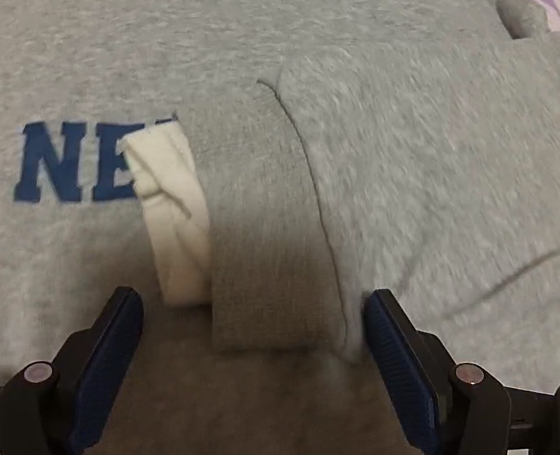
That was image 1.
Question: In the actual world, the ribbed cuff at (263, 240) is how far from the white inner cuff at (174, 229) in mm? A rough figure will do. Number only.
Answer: 28

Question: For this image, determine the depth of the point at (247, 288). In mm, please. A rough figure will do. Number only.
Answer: 113

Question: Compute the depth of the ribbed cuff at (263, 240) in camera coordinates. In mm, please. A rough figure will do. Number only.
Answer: 117

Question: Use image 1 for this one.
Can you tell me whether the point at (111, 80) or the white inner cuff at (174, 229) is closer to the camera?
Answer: white inner cuff at (174, 229)

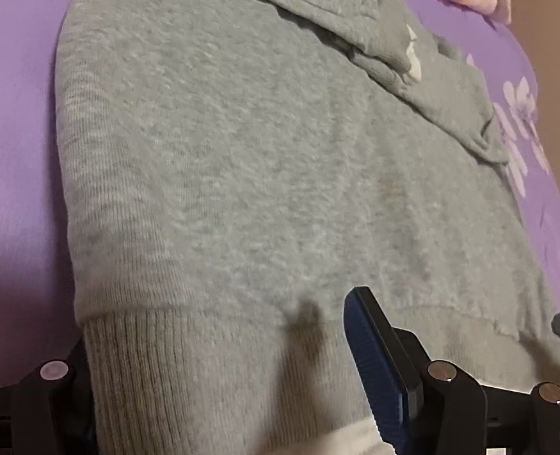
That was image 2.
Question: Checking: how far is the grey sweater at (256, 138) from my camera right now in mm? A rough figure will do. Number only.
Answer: 163

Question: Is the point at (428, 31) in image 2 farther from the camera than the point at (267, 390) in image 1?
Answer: Yes

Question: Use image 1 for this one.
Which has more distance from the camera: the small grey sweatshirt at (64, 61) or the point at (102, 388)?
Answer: small grey sweatshirt at (64, 61)

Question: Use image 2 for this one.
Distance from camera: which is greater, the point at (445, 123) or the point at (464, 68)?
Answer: point at (464, 68)

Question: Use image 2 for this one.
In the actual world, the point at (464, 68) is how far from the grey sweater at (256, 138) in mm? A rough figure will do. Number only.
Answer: 389

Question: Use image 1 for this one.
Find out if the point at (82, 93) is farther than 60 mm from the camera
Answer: Yes

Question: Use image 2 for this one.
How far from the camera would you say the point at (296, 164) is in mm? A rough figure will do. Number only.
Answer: 173

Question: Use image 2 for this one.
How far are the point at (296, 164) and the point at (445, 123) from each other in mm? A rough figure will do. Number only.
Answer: 225

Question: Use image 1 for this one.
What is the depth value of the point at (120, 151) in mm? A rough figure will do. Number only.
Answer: 133

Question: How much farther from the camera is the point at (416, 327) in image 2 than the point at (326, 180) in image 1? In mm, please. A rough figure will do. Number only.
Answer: 42

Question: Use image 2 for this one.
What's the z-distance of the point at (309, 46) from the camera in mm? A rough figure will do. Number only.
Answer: 229

